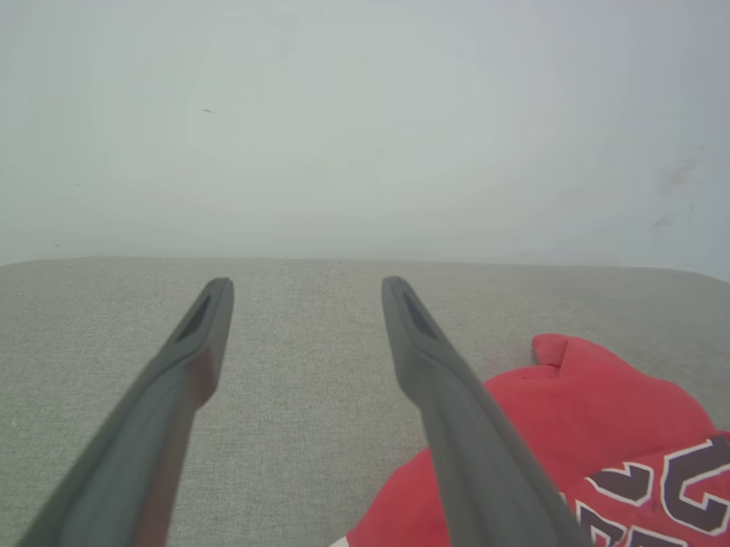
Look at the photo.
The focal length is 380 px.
Input: Looking at this photo, what's the depth of the spot at pixel <636, 27>?
Output: Roughly 59.4 centimeters
Input: How far is the spot at pixel <642, 194> away from the spot at pixel <636, 27>?
Output: Roughly 29.7 centimeters
Input: camera to the spot at pixel <636, 361> distance pls
Output: Roughly 38.5 centimeters
Input: How far into the scene is the spot at pixel <642, 194>, counting from the camera?
Output: Roughly 75.0 centimeters
Input: For this image, determine the depth of the spot at pixel <544, 39>.
Output: Roughly 57.6 centimeters
